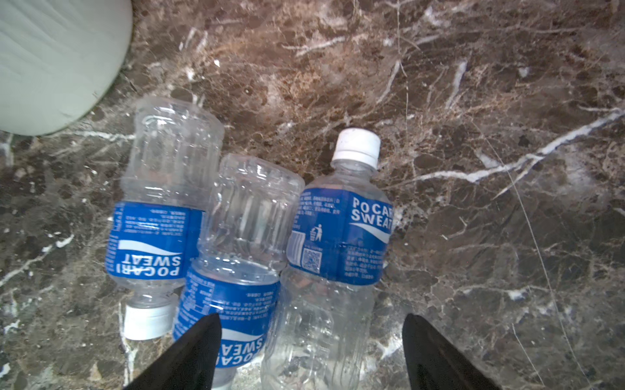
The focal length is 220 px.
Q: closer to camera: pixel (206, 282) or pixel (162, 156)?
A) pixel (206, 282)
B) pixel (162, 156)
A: A
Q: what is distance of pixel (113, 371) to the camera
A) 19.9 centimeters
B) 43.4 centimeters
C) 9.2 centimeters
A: A
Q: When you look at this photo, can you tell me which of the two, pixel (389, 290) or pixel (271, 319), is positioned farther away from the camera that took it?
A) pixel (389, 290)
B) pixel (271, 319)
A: A
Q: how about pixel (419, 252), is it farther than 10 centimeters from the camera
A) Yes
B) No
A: A
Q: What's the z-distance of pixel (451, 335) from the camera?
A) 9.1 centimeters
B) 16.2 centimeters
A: B
